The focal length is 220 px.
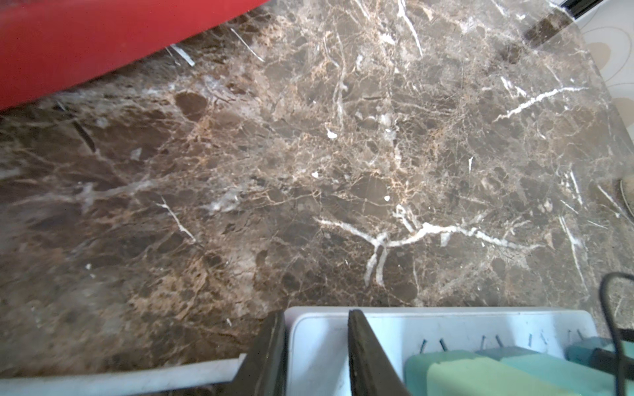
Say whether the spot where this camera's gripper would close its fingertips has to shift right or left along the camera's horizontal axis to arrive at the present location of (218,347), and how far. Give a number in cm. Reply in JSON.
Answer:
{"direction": "left", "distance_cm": 4.4}

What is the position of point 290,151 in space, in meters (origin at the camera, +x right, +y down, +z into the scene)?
(-0.015, -0.028, 0.140)

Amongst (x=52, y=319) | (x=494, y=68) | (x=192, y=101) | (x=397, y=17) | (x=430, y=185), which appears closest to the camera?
(x=52, y=319)

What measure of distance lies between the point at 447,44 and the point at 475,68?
41 mm

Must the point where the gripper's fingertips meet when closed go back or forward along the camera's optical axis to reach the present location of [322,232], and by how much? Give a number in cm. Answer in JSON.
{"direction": "forward", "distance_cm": 3.9}

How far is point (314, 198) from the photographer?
0.452ft

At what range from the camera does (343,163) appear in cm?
15.1

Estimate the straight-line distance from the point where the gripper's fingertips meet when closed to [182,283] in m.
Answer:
0.064

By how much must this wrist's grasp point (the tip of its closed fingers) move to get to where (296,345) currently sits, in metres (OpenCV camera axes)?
(-0.007, 0.005, -0.006)

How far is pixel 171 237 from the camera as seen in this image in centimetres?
10.7

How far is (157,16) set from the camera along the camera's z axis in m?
0.100

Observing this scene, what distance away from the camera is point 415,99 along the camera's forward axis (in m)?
0.193

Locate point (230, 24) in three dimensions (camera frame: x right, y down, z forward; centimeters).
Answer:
(-5.5, -10.7, 14.6)

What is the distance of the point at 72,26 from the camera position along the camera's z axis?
8.3 cm

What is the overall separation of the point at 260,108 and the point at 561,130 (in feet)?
1.222

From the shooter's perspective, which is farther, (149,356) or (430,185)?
(430,185)

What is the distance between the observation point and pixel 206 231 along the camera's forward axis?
11.2 centimetres

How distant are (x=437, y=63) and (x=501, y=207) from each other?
0.468ft

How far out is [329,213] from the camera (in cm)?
13.9

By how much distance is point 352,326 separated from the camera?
3.24 inches

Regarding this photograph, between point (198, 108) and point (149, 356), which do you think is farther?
point (198, 108)

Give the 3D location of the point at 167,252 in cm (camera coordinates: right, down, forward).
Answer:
(-6.9, 2.4, 10.5)

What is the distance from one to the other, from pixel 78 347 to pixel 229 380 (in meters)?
0.061

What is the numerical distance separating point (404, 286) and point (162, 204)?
0.147 m

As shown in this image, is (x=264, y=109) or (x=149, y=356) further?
(x=264, y=109)

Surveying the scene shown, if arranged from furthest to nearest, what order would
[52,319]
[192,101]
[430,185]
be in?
[430,185] > [192,101] > [52,319]

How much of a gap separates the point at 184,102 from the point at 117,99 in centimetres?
3.0
